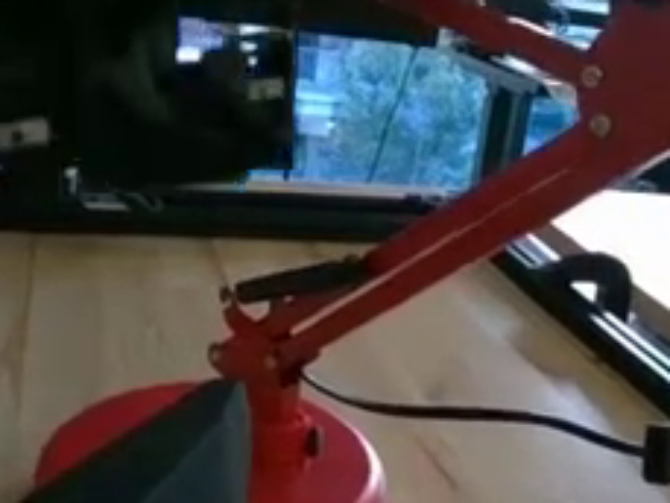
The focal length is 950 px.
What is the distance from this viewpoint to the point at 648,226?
100.0cm

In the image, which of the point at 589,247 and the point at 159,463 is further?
the point at 589,247

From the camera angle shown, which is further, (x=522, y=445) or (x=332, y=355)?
(x=332, y=355)

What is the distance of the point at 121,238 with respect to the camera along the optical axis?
2.458 feet

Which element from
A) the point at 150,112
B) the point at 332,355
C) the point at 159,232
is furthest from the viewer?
the point at 159,232

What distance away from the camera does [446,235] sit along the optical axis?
31.4 centimetres

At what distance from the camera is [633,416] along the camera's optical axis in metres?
0.556

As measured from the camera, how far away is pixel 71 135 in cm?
40.5

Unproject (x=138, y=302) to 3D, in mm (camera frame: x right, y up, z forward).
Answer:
(-128, -34, 632)

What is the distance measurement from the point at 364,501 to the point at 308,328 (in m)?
0.087

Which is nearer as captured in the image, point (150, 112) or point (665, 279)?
point (150, 112)

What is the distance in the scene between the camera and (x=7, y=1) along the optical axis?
39.0 centimetres

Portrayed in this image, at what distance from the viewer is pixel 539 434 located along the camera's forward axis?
52.2 cm

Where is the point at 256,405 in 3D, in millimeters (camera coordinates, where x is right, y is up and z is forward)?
(-31, -61, 378)

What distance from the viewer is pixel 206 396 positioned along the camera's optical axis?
0.103 metres

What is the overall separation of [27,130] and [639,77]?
25.0cm

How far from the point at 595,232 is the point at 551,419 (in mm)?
453

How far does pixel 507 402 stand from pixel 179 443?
485 mm

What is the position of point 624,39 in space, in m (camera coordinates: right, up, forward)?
(0.085, 0.062, 0.275)

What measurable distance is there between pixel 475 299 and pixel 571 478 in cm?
24.6

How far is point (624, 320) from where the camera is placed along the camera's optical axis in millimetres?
693

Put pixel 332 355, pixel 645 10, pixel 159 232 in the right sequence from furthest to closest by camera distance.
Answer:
pixel 159 232, pixel 332 355, pixel 645 10

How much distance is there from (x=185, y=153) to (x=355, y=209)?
0.452m
